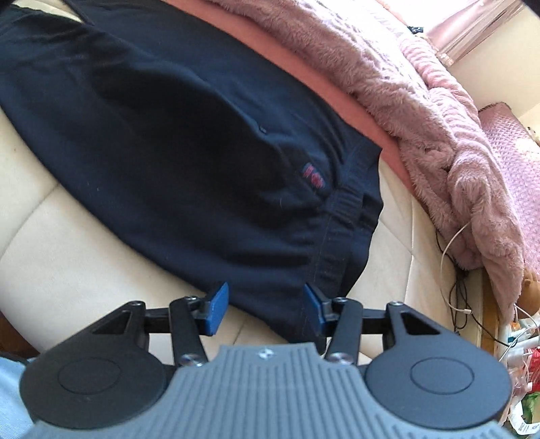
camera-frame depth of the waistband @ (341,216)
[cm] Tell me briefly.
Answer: Around 25.3 centimeters.
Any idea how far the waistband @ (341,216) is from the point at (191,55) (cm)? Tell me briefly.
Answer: It comes to 28.7 centimeters.
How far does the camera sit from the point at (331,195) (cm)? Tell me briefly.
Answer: Looks like 26.3 centimeters.
